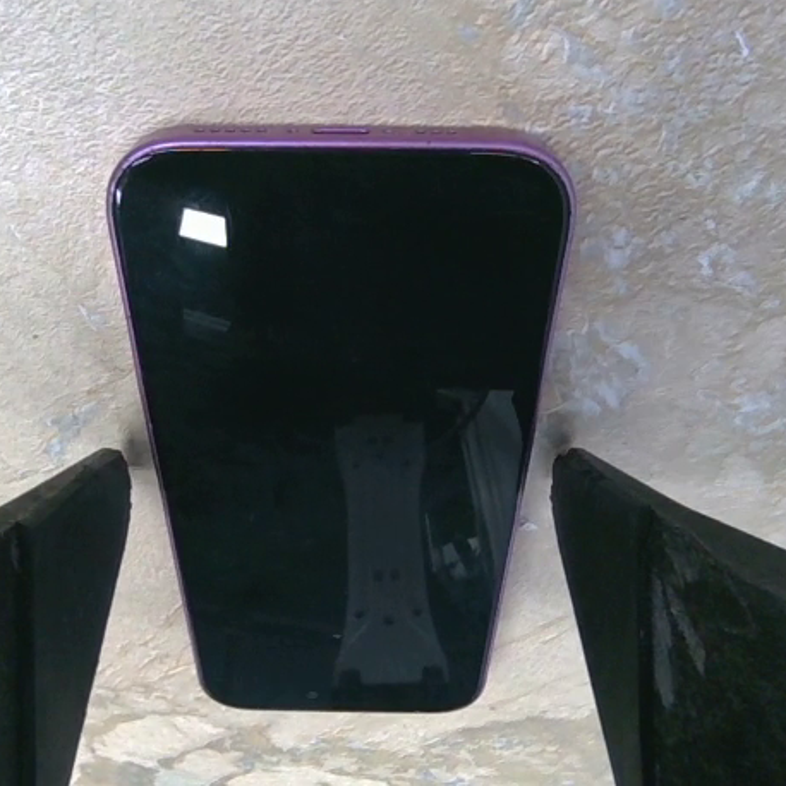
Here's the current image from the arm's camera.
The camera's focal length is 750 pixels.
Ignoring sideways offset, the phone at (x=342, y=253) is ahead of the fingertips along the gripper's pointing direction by 0.9 centimeters.
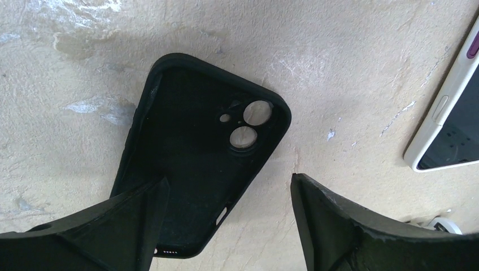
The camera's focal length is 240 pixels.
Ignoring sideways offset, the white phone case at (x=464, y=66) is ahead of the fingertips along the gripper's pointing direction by 3.7 centimeters.
